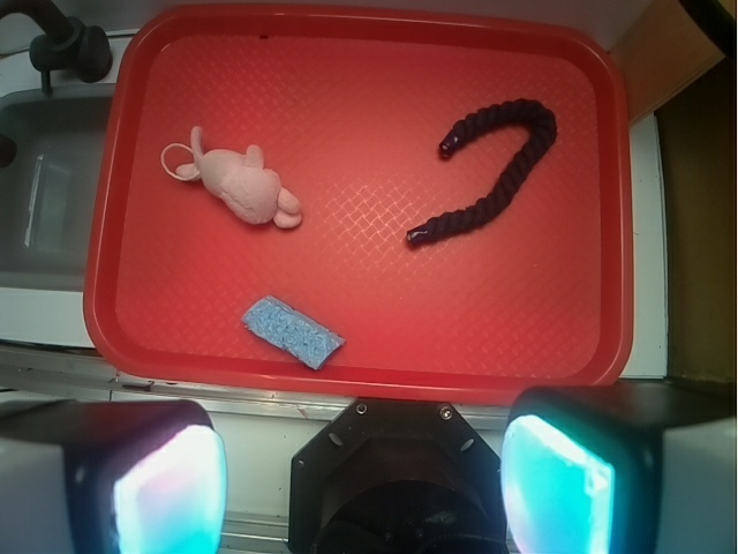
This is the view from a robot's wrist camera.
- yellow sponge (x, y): Not in the image
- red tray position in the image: 347,28
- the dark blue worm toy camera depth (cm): 29
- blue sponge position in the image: 291,330
